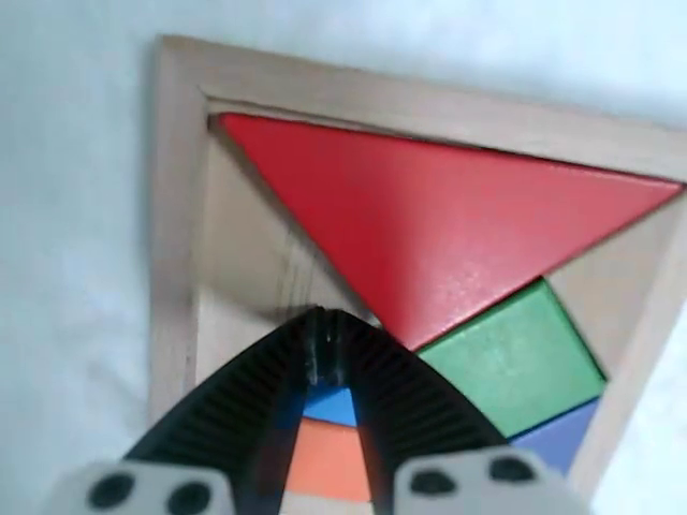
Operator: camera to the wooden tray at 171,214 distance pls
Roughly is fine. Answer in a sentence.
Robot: From the lens, the wooden tray at 171,214 is about 11 centimeters away.
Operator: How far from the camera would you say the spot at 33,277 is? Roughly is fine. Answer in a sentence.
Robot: From the lens, the spot at 33,277 is about 12 centimeters away.
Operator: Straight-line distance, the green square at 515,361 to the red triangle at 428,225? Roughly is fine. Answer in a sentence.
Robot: In the real scene, the green square at 515,361 and the red triangle at 428,225 are separated by 4 centimeters, point to point.
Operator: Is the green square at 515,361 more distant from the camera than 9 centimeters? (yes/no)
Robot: Yes
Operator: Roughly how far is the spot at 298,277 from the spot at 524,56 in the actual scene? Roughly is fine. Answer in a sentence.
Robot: The spot at 298,277 and the spot at 524,56 are 7 centimeters apart.
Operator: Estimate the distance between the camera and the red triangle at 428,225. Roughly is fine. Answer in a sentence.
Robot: Measured from the camera, the red triangle at 428,225 is 10 centimeters away.
